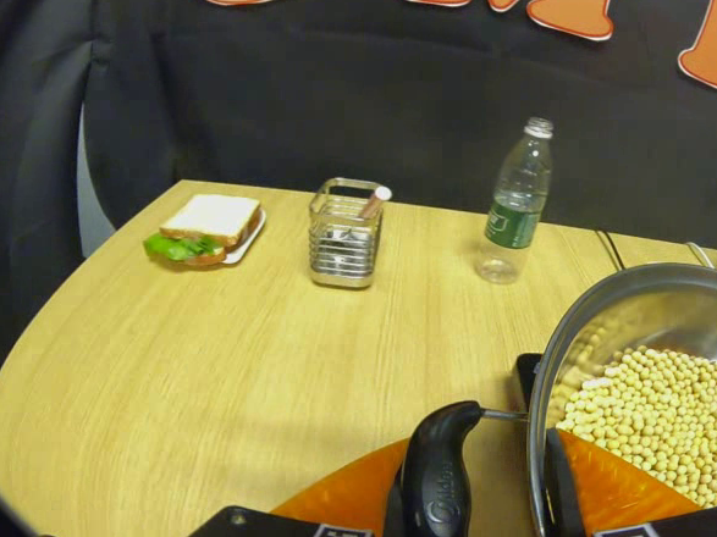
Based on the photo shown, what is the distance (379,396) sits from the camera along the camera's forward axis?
33.7cm

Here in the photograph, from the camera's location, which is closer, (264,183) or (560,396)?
(560,396)

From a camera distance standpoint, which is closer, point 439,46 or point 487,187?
point 439,46

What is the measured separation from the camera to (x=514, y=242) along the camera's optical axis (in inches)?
17.63

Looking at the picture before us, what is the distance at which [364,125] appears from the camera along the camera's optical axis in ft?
2.20

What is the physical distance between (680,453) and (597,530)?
0.16m

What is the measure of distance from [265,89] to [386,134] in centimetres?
26.1

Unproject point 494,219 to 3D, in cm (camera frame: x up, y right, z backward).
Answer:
(6.9, 16.3, -45.0)

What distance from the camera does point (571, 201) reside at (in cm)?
66.8

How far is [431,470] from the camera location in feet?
0.34

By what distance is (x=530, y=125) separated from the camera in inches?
14.95

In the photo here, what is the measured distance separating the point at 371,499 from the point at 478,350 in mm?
308

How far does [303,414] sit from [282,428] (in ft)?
0.08

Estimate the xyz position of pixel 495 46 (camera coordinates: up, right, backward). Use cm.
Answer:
(41.8, 19.6, -52.0)

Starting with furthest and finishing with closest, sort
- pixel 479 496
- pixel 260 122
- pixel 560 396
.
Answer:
pixel 260 122 > pixel 479 496 > pixel 560 396

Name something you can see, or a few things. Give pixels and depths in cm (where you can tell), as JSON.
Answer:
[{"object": "wire holder", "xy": [345, 232]}, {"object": "water bottle", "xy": [516, 199]}, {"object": "wooden table", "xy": [188, 381], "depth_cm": 33.9}, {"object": "plate", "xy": [242, 249], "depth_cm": 50.3}]

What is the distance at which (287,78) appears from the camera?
2.102ft

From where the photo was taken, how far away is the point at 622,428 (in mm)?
165
